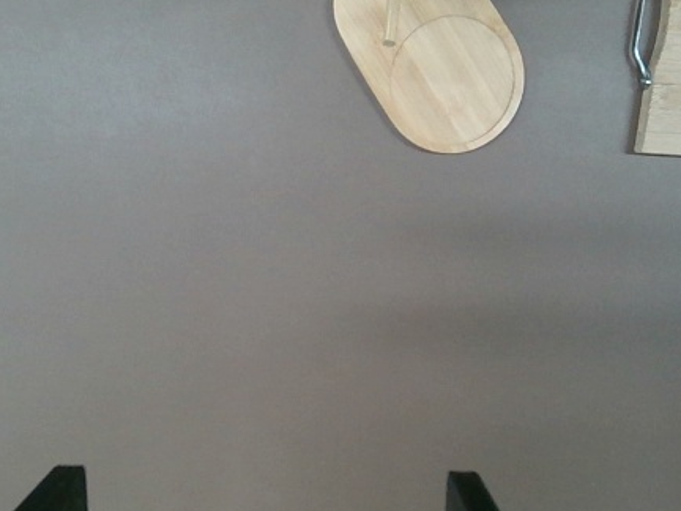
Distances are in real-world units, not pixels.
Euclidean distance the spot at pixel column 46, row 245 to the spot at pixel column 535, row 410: 546 mm.
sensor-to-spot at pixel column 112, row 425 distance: 650 mm.
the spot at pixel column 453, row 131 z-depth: 604 mm.
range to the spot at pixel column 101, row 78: 586 mm.
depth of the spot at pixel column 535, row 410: 667 mm.
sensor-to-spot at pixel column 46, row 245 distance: 611 mm.
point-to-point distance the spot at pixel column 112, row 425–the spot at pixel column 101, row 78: 364 mm.
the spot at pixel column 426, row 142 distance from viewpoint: 605 mm.
